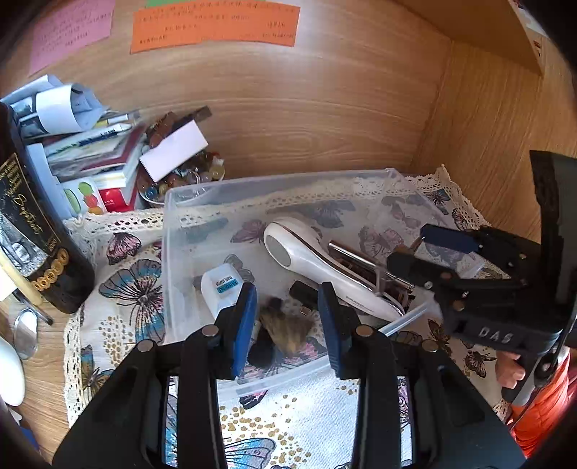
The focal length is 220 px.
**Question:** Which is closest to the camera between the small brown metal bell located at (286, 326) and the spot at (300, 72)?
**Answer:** the small brown metal bell located at (286, 326)

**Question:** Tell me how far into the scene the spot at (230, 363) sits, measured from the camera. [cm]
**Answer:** roughly 6.5 centimeters

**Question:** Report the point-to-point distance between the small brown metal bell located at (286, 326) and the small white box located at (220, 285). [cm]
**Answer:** roughly 6.4 centimeters

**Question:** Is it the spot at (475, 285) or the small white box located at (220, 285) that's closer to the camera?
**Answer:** the spot at (475, 285)

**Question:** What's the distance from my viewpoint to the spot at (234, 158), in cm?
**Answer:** roughly 30.2 centimeters

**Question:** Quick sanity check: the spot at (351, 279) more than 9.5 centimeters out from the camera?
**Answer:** yep

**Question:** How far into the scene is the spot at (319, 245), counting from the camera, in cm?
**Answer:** roughly 19.1 centimeters

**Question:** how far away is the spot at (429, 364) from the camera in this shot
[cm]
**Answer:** roughly 5.2 centimeters

